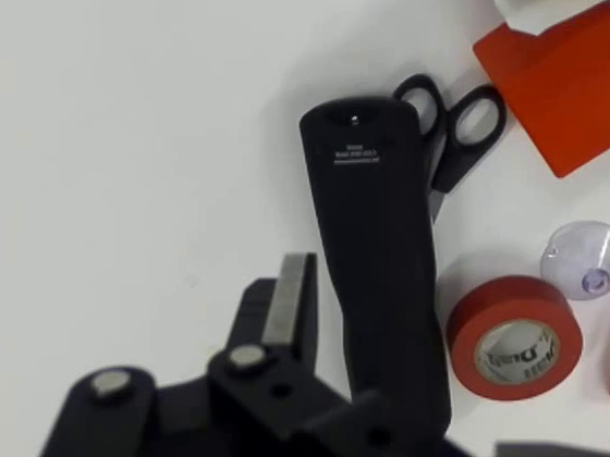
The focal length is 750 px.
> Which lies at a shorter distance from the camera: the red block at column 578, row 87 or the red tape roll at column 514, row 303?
the red block
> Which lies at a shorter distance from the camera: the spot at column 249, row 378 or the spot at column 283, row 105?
the spot at column 249, row 378
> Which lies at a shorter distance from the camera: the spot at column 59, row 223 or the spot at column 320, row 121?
the spot at column 320, row 121
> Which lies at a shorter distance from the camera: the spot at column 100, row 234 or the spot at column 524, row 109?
the spot at column 524, row 109
